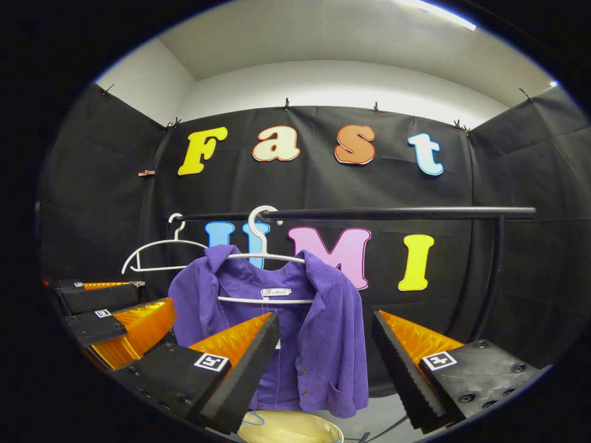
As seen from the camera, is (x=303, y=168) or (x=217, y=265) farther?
(x=303, y=168)

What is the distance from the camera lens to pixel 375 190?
32.71 inches

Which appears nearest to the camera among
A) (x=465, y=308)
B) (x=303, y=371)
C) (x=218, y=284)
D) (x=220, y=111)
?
(x=218, y=284)

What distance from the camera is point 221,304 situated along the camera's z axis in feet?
1.095

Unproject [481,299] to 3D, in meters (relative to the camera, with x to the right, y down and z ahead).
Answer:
(0.920, 0.457, 0.579)

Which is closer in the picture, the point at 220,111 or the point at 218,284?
the point at 218,284

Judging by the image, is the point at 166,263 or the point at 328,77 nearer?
the point at 166,263

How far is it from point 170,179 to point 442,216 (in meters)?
1.199

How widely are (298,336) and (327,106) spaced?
3.973 ft

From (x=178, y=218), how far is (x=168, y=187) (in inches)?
22.66

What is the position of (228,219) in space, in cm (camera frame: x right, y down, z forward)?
(-14.4, -0.4, 40.3)

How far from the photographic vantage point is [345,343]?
0.335 metres

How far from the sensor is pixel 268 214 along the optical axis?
0.339 m

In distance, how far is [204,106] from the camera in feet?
3.887

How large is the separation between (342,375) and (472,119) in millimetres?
1989

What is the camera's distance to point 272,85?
3.917 ft

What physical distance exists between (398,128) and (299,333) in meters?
1.126

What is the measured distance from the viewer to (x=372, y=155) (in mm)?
852

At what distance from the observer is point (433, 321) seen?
0.712m

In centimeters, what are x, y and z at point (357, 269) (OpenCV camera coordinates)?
(26.3, 23.3, 78.9)

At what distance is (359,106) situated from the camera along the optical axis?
0.988m

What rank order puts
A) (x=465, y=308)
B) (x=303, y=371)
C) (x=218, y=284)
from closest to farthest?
1. (x=218, y=284)
2. (x=303, y=371)
3. (x=465, y=308)

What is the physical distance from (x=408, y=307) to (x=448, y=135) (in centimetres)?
115.8
